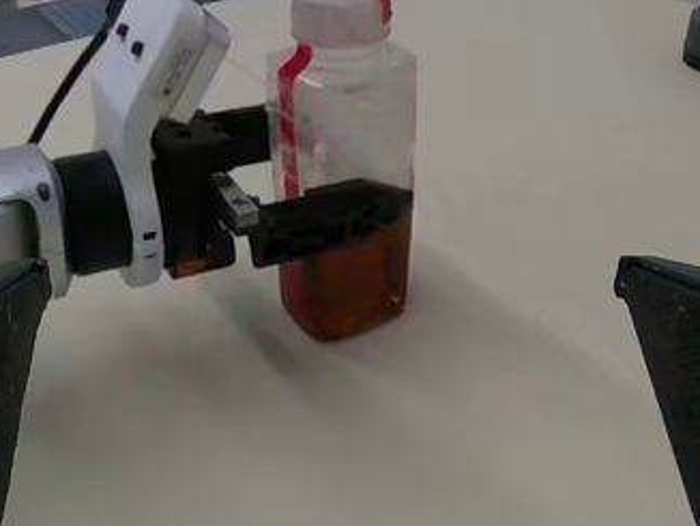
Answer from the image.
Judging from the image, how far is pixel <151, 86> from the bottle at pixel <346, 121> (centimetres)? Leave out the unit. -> 8.7
